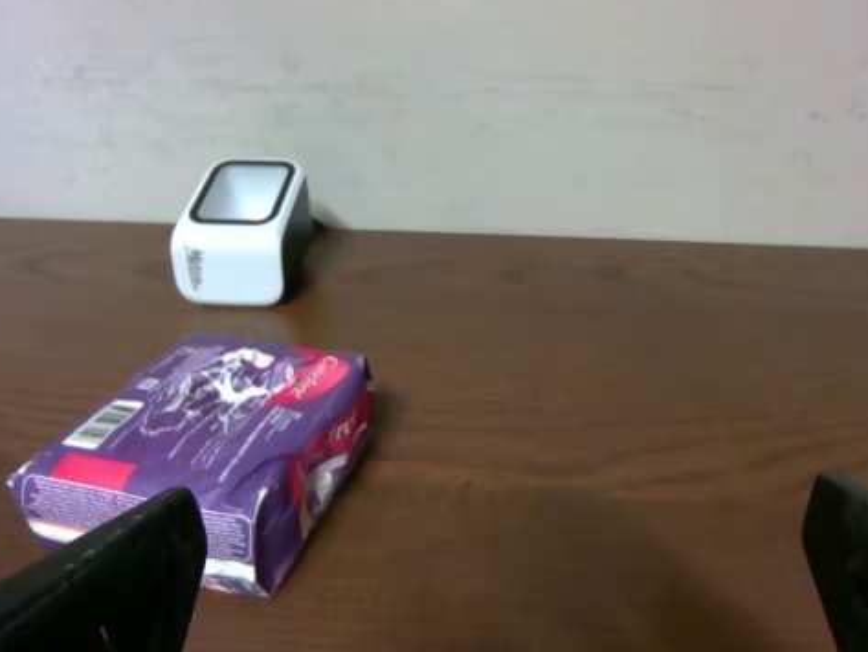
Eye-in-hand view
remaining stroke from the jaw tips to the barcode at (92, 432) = 149 mm
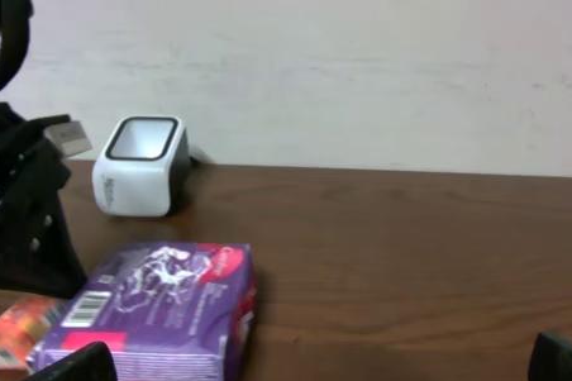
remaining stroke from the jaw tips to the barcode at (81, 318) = 138 mm
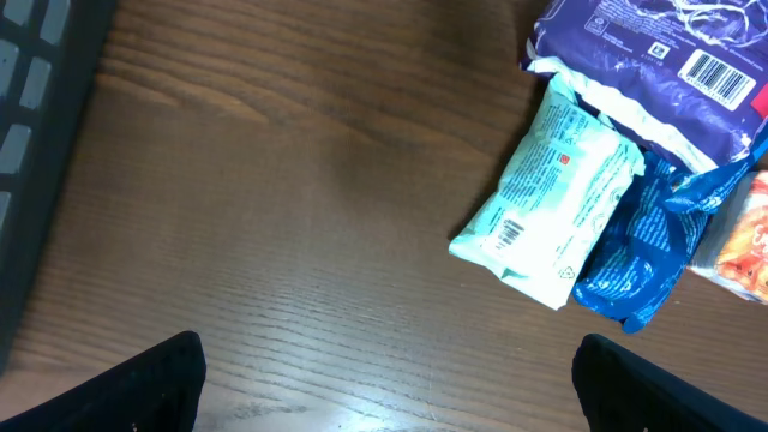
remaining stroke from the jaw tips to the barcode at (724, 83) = 159 mm
